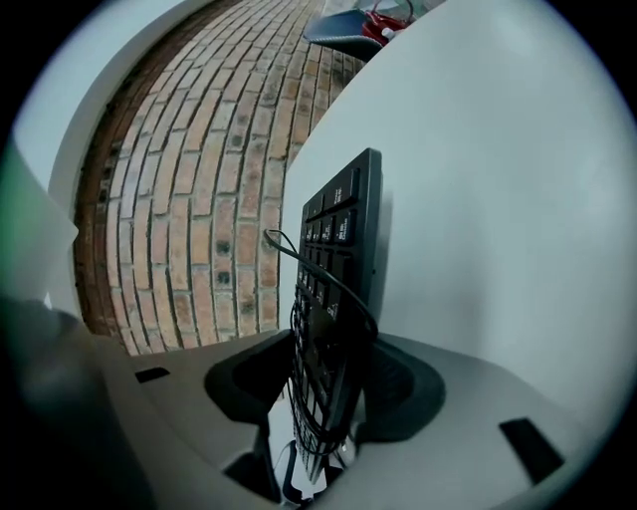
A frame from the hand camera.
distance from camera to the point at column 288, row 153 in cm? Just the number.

42.1

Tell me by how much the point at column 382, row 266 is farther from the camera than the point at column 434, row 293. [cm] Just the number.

3.4

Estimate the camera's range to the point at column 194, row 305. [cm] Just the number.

37.1

